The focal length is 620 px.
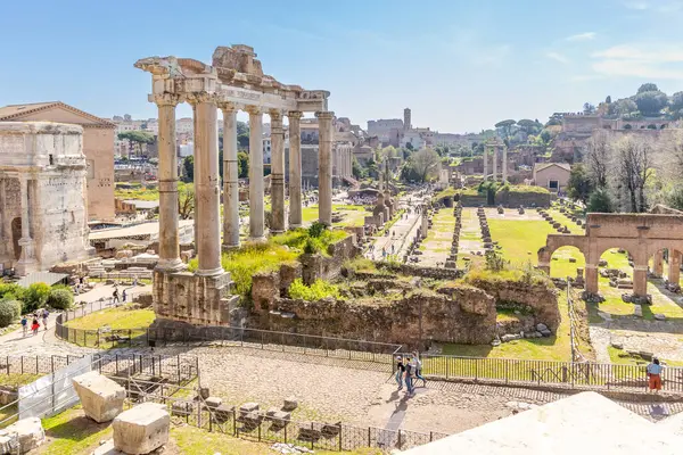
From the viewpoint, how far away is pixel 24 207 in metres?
37.6

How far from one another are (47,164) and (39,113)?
15.6 metres

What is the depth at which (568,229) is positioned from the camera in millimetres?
59719

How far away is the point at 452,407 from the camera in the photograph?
43.0 feet

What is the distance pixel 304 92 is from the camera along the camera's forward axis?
2422 centimetres

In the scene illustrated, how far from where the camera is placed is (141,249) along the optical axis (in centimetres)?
4469

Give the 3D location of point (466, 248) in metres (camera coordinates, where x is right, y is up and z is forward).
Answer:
(9.75, -1.65, 48.78)

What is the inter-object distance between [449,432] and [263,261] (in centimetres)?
978

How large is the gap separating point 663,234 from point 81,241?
116 feet

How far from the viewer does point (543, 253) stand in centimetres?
3369

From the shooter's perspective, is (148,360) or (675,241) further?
(675,241)

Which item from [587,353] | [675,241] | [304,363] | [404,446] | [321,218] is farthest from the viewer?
[675,241]

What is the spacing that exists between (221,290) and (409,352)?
18.7 feet

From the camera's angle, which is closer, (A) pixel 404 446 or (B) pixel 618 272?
(A) pixel 404 446

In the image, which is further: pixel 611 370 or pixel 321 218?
pixel 321 218

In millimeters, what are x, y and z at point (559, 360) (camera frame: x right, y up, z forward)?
(6432, -3913, 18406)

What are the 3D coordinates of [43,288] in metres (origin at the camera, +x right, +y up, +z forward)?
(-13.59, -2.78, 28.48)

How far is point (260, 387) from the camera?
14.3m

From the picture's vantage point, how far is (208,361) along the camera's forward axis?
16.0 meters

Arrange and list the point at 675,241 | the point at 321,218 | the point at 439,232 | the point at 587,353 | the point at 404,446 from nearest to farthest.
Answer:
the point at 404,446 → the point at 587,353 → the point at 321,218 → the point at 675,241 → the point at 439,232

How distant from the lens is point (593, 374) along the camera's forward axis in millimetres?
15078

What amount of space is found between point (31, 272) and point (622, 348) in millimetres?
32144

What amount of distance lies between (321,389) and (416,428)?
2.74 metres
